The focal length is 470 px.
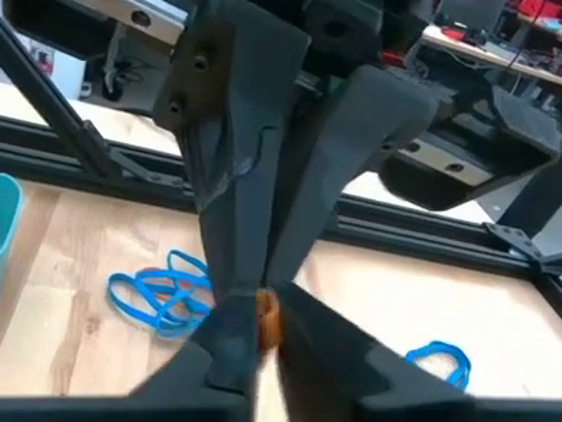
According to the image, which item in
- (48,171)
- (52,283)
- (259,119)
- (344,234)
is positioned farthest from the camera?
(344,234)

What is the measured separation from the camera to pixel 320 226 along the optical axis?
0.425 feet

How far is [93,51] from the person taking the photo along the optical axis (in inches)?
6.19

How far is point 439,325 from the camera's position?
1.485ft

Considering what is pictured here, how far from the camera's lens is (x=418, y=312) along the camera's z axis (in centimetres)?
45.7

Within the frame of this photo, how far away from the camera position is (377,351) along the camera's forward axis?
0.241 ft

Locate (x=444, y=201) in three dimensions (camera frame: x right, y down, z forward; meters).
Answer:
(0.068, -0.004, 0.206)

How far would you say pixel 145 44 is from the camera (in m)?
0.145

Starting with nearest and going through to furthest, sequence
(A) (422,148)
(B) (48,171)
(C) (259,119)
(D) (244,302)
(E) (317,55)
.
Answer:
(D) (244,302) < (C) (259,119) < (E) (317,55) < (A) (422,148) < (B) (48,171)

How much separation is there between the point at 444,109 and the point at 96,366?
0.249 meters

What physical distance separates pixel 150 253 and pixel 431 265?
1.031 feet

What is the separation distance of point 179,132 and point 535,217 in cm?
182.3

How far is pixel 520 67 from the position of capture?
3.408 m

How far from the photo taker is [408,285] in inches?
19.28

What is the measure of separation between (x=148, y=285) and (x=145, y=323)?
30mm

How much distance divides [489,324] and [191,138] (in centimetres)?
42.8

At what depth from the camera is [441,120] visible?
171 mm

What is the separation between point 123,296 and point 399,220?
34.4 cm

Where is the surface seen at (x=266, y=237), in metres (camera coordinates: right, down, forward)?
(-0.004, 0.007, 0.121)

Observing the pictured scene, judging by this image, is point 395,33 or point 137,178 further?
point 137,178

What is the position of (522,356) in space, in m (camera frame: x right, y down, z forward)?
(0.222, 0.136, 0.460)

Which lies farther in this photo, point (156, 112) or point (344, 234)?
point (344, 234)
